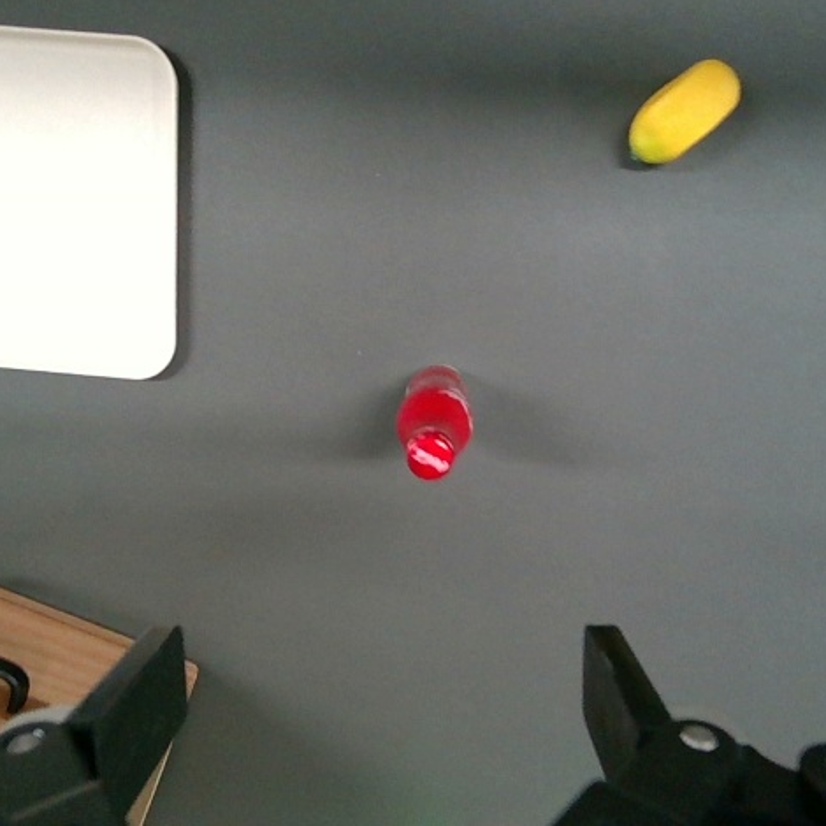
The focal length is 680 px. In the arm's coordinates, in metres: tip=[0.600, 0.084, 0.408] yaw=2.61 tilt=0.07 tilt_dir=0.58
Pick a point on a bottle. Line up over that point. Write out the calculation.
Bottle: at (431, 424)
Where the gripper would land: (422, 391)
Offset right in the image ≈ 0.007 m
Offset up in the image ≈ -0.011 m
Image right, in the arm's axes = (cos(yaw), sin(yaw)) = (cos(2.61), sin(2.61)) = (-0.862, 0.507)
Image up, in the arm's axes = (-sin(yaw), cos(yaw)) = (-0.507, -0.862)
Move = offset right × image right + offset up × image up = 0.007 × (-0.862, 0.507) + (-0.011) × (-0.507, -0.862) = (0.000, 0.013) m
Goal = tip + move = (0.600, 0.084) + (0.000, 0.013) = (0.600, 0.097) m
Distance to move = √(0.000² + 0.013²) = 0.013 m
Lined up before the move (within 0.02 m)? 0.013 < 0.02, so yes
